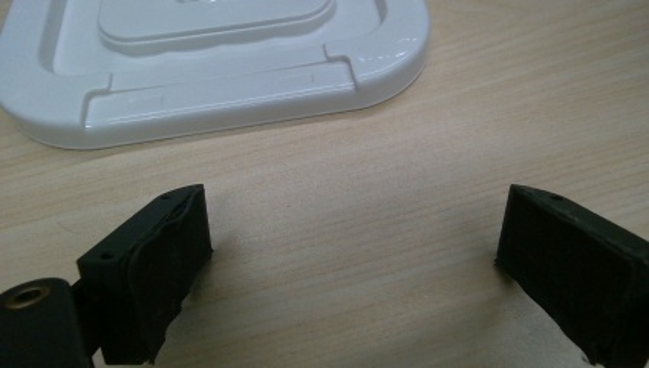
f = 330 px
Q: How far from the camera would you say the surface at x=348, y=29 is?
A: 138 millimetres or so.
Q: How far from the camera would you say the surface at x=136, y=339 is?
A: 62 millimetres or so.
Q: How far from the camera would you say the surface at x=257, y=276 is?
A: 100 millimetres or so.
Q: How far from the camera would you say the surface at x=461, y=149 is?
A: 119 millimetres or so.
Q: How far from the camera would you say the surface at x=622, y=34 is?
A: 145 millimetres or so.
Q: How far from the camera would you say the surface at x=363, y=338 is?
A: 92 millimetres or so.
